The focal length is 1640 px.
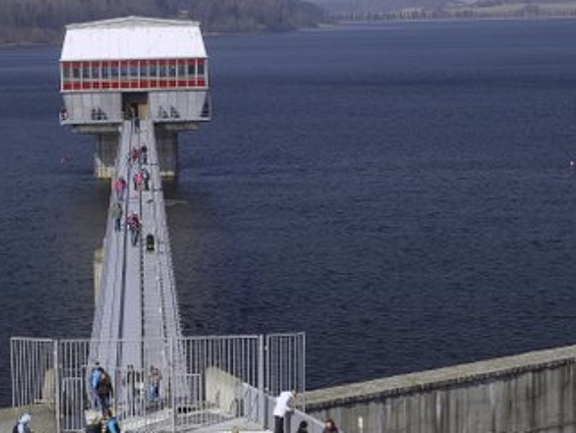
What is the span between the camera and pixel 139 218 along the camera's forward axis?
70.8m

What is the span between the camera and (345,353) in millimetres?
67560

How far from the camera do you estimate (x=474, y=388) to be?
45.4 meters

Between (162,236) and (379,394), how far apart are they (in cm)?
2267

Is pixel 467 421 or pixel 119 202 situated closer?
pixel 467 421

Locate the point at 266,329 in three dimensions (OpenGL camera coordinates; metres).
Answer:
(-0.96, -5.04, -73.06)

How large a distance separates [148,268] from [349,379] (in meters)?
9.91

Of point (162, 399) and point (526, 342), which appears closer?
point (162, 399)

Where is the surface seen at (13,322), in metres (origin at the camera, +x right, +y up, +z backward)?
(-12.43, -4.80, -73.61)

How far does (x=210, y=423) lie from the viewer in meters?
37.3

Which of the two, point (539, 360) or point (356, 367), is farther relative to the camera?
point (356, 367)

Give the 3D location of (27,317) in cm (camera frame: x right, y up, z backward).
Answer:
(-1200, -464, -7502)

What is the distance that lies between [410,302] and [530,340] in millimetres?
8773

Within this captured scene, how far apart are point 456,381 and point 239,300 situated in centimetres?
3549

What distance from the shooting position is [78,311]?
76.3 metres

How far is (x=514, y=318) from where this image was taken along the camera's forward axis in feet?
247

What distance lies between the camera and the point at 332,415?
41534 mm

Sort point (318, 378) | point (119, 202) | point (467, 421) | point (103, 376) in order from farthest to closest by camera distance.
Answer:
1. point (119, 202)
2. point (318, 378)
3. point (467, 421)
4. point (103, 376)

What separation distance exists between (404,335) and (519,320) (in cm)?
656

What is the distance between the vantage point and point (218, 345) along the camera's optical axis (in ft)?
224

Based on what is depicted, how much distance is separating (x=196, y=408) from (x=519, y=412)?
12115 mm

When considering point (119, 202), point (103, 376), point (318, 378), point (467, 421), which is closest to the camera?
point (103, 376)

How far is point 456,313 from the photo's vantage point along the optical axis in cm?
7618
